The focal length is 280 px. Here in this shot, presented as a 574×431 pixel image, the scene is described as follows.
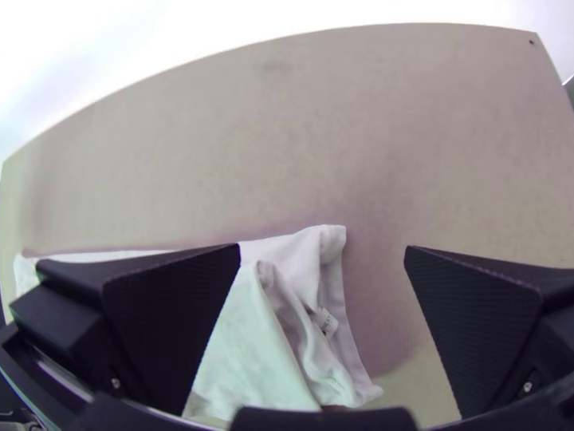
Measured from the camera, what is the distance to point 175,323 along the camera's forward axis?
0.07 metres

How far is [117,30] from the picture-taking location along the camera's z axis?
0.854ft

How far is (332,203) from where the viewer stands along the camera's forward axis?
0.21 metres

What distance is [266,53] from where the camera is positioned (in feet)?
0.79

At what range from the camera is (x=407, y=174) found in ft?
0.64

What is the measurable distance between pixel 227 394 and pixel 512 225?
0.29m

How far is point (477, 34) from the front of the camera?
18.2 cm

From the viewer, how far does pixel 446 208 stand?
0.18m

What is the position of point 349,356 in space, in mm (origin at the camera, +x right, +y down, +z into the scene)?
(45, 113, 193)

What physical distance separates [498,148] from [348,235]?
5.82 inches

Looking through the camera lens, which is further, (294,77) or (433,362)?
(294,77)

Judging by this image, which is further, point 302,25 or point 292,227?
point 302,25

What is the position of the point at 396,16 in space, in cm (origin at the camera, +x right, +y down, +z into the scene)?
(10.8, -20.3, 21.0)

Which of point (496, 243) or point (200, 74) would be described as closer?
point (496, 243)

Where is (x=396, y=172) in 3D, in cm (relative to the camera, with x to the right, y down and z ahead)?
(8.4, -3.2, 19.6)

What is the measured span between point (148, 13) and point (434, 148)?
0.38 metres

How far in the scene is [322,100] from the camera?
218 millimetres

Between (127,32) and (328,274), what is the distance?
386 mm

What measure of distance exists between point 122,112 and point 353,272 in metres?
0.33

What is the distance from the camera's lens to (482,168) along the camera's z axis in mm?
177

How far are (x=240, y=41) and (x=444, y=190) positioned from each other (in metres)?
0.25
